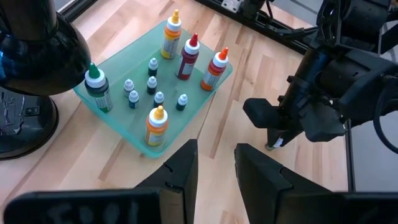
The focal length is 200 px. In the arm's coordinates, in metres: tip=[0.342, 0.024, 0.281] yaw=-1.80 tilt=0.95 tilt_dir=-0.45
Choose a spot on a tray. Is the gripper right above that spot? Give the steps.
Tray: pixel (119, 118)
Going straight down, the gripper lands at: (159, 210)
Error right in the image ~ -0.094 m
Error up in the image ~ 0.153 m
Image right, in the arm's axes = (cos(yaw), sin(yaw)) = (cos(-1.80), sin(-1.80)) = (-0.227, -0.974)
Image up, in the arm's axes = (-sin(yaw), cos(yaw)) = (0.974, -0.227)
Move = error right * image right + error up * image up = -0.094 * (-0.227, -0.974) + 0.153 * (0.974, -0.227) = (0.170, 0.057) m
New position = tip + move = (0.342, 0.024) + (0.170, 0.057) = (0.512, 0.081) m
Length of the move = sqrt(0.170**2 + 0.057**2) = 0.179 m
Lined up (within 0.02 m)? 0.179 >= 0.02, so no
